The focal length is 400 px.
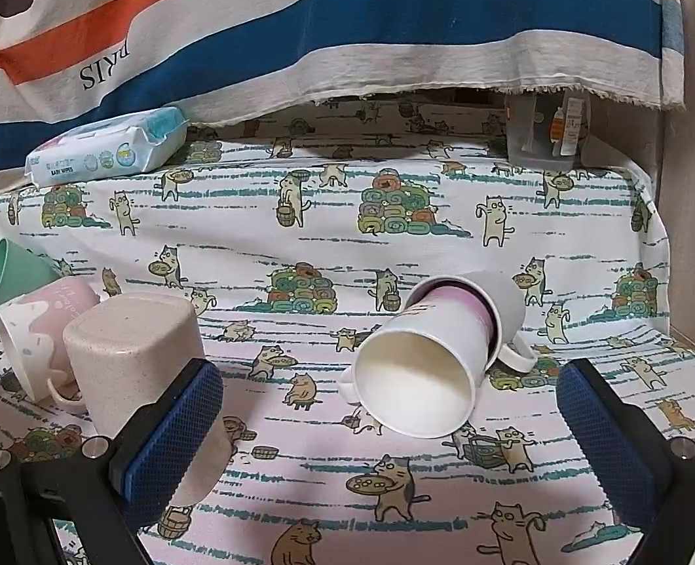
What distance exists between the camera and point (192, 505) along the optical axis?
0.627ft

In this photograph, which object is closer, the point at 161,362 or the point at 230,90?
the point at 161,362

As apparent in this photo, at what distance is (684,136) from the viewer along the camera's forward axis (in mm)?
288

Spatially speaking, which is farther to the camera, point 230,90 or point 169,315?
point 230,90

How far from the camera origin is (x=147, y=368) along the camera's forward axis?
16.2cm

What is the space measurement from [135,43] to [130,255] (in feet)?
0.87

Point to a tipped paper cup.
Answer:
(437,360)

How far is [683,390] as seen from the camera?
0.24 metres

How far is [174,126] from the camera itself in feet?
1.42

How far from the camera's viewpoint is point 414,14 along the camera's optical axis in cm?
30.7

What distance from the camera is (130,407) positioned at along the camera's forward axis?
0.16 m

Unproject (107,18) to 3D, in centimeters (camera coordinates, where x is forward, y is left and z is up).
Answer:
(38.4, 34.0, 33.9)

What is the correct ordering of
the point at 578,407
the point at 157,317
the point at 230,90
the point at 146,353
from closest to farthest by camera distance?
the point at 578,407 < the point at 146,353 < the point at 157,317 < the point at 230,90

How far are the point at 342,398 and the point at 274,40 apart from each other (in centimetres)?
34.6

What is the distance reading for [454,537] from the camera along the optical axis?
0.553 feet

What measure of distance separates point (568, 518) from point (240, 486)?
18.3cm

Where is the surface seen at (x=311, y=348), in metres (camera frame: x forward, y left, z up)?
(0.358, 0.033, -0.059)

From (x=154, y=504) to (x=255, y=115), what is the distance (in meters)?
0.42
